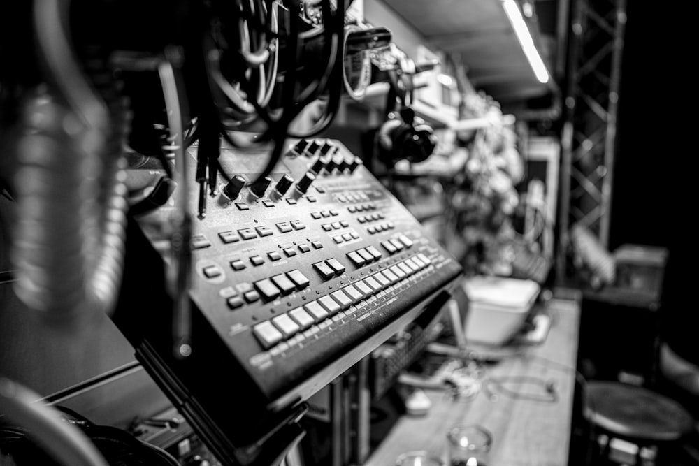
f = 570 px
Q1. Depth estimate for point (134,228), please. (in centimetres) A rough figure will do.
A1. 71 cm from the camera.

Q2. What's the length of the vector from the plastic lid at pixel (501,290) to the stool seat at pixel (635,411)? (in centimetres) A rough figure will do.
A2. Best guess: 54 cm.

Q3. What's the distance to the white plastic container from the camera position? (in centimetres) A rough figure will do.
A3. Depth: 173 cm.

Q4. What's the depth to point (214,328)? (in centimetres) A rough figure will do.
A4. Roughly 70 cm from the viewpoint.

